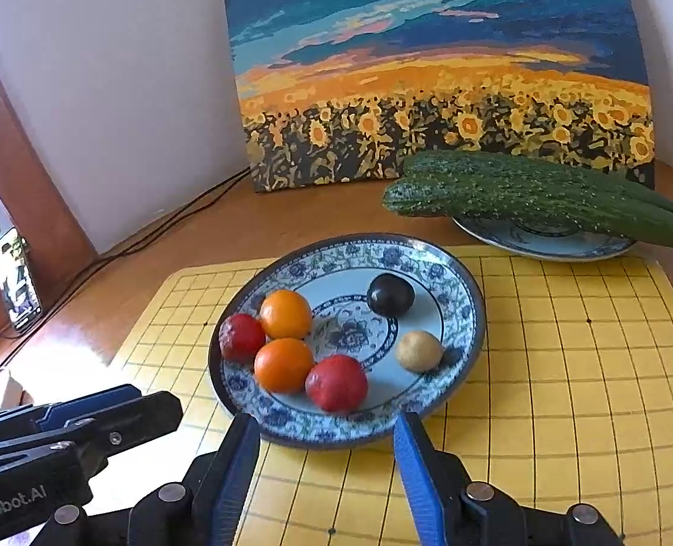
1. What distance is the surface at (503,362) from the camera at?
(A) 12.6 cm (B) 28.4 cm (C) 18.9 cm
(C) 18.9 cm
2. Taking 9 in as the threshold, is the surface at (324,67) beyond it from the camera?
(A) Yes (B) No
(A) Yes
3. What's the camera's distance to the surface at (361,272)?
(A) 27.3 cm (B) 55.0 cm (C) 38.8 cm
(A) 27.3 cm
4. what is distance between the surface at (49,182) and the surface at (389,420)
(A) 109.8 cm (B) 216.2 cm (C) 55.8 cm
(C) 55.8 cm
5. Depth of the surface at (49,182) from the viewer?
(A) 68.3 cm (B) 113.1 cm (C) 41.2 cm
(C) 41.2 cm
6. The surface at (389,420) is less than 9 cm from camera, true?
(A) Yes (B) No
(B) No
